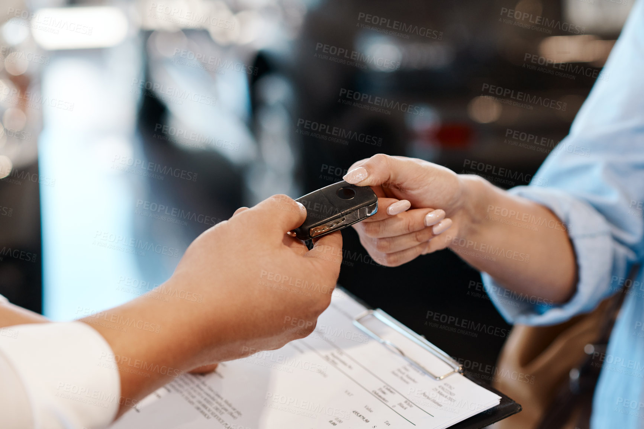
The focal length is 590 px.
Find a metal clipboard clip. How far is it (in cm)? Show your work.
Position in the image: (410, 337)
Opposite edges: (360, 313), (461, 373)
Size in the image = sqrt((461 - 360)^2 + (373 - 313)^2) = 117 px
Physical size ≈ 11.1 cm
Distance from the camera = focal length * physical size / size in the image = 590 * 11.1 / 117 = 56.0 cm
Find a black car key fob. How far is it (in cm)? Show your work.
Position in the image: (335, 209)
Opposite edges: (295, 229), (374, 193)
Size in the image = sqrt((374 - 295)^2 + (229 - 193)^2) = 87 px
Physical size ≈ 7.8 cm
Distance from the camera = focal length * physical size / size in the image = 590 * 7.8 / 87 = 52.9 cm
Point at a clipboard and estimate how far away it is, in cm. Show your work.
Position in the image: (441, 355)
Opposite edges: (342, 289), (504, 418)
Size in the image = sqrt((504 - 342)^2 + (418 - 289)^2) = 207 px
Physical size ≈ 18.4 cm
Distance from the camera = focal length * physical size / size in the image = 590 * 18.4 / 207 = 52.4 cm
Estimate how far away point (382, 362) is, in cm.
53.0
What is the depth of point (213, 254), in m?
0.454
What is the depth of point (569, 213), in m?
0.664
